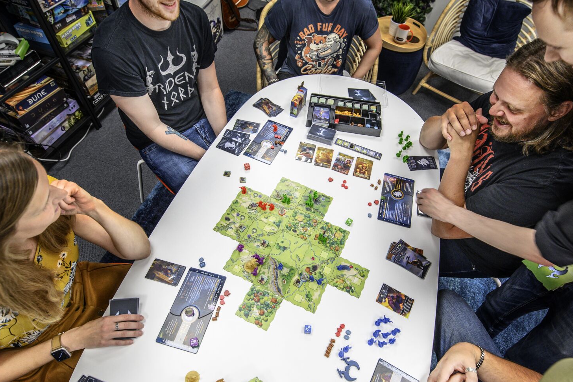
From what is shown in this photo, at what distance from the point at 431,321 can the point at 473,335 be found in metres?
0.17

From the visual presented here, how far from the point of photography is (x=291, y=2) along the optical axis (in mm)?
2267

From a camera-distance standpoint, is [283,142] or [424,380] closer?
[424,380]

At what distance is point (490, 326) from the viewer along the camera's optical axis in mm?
1807

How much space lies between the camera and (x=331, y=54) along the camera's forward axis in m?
2.46

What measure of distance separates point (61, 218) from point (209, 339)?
26.2 inches

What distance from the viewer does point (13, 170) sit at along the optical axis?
3.00 feet

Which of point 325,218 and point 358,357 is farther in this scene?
point 325,218

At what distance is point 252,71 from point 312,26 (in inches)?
58.2

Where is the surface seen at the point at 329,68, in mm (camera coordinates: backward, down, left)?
(-2536, -877, -319)

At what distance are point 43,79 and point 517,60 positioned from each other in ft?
9.65

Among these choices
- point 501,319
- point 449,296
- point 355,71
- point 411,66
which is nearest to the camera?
point 449,296

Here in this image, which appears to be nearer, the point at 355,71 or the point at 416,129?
the point at 416,129

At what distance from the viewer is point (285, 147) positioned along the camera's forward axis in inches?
68.4

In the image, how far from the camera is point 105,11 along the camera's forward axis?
301cm

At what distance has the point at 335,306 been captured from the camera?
1221 mm

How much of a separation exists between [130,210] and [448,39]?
127 inches

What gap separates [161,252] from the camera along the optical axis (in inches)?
52.7

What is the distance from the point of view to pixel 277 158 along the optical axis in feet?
5.54

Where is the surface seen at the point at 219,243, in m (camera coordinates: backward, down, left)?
(-1.37, 0.21, 0.26)

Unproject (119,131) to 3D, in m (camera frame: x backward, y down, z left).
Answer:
(-3.04, -0.50, 1.41)

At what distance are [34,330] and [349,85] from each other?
6.33 ft

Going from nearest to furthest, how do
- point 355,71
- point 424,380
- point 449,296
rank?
1. point 424,380
2. point 449,296
3. point 355,71
